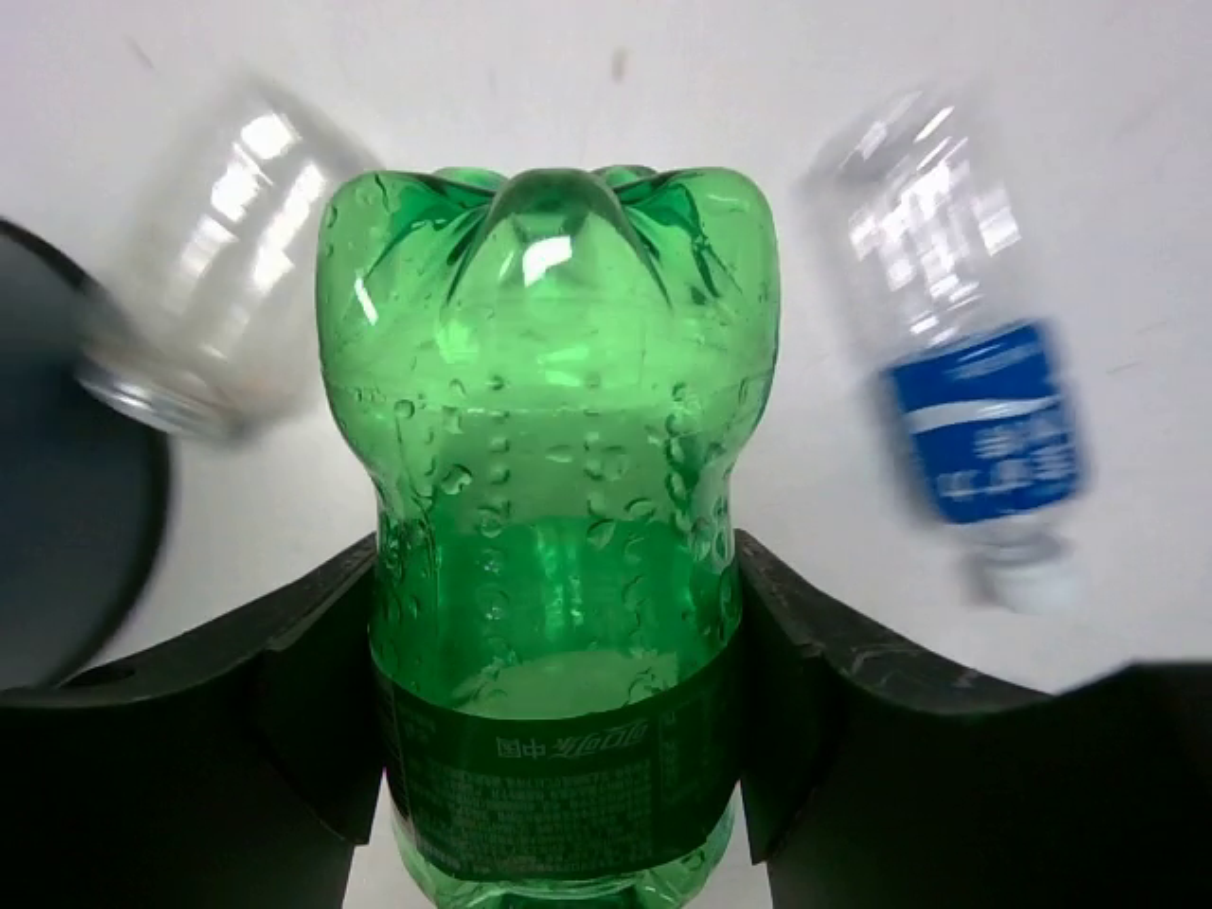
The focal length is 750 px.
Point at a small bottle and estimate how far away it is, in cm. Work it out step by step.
Position in the image: (919, 218)
Opposite edges: (882, 109), (1041, 611)
Apparent size = sqrt((1041 - 882)**2 + (611 - 109)**2) = 527 px
Physical size ~ 22.5 cm
Distance = focal length * physical size / apparent size = 750 * 22.5 / 527 = 32.0 cm
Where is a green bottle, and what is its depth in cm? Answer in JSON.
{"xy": [550, 341], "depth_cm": 9.4}
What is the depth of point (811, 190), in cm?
32.7
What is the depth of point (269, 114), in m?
0.257
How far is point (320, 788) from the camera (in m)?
0.099
